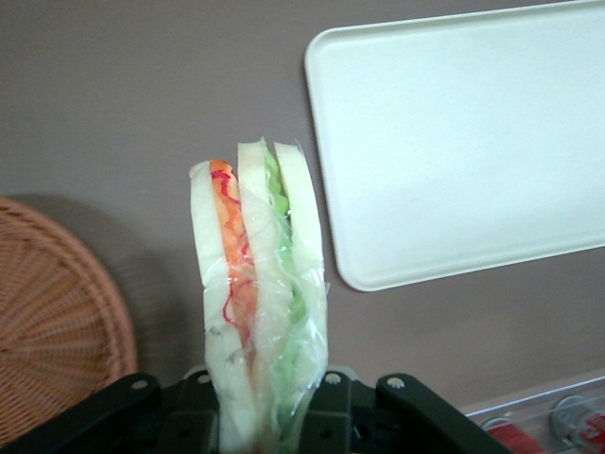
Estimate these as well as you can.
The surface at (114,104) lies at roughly 35.2 cm from the camera.
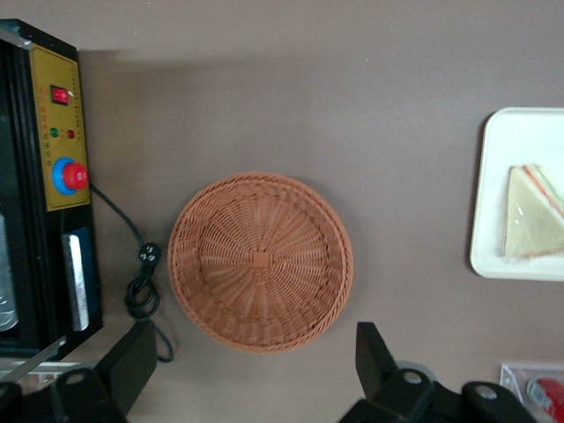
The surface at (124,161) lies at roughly 58.2 cm from the camera.
